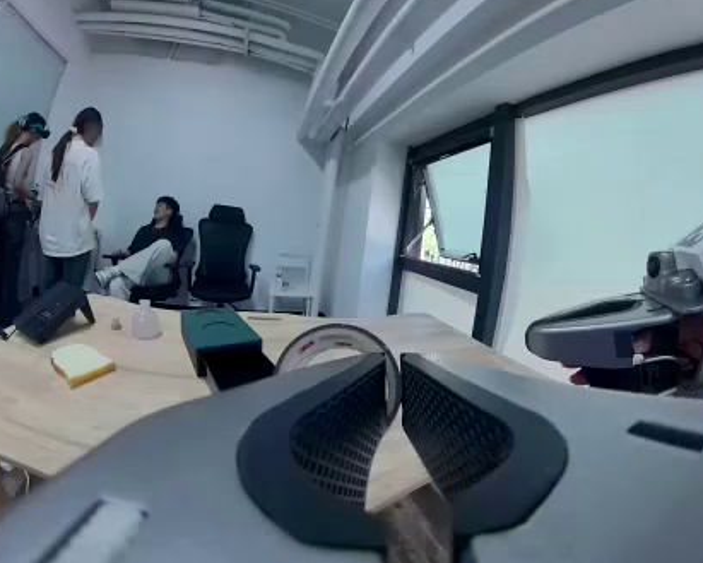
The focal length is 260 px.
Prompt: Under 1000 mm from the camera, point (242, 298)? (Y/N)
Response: N

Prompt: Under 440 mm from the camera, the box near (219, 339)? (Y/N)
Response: N

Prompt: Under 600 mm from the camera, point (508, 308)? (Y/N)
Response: N

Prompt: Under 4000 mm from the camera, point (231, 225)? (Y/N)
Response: Y

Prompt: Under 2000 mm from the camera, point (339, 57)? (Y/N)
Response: Y

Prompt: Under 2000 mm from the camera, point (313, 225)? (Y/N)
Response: N

